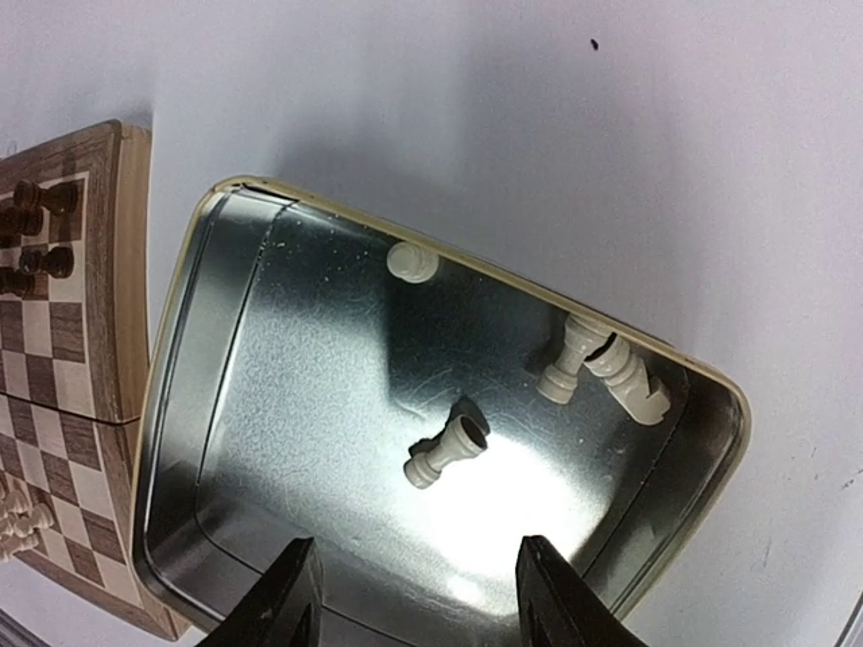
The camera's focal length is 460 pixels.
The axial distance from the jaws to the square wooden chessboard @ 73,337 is 10.4 cm.
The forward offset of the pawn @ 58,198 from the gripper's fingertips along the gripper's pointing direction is 11.8 cm.
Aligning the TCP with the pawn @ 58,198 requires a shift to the left.
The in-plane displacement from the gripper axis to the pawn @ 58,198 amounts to 17.0 cm to the left and 6.7 cm up.
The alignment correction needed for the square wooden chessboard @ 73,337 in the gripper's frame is 17.0 cm to the left and 0.0 cm up.
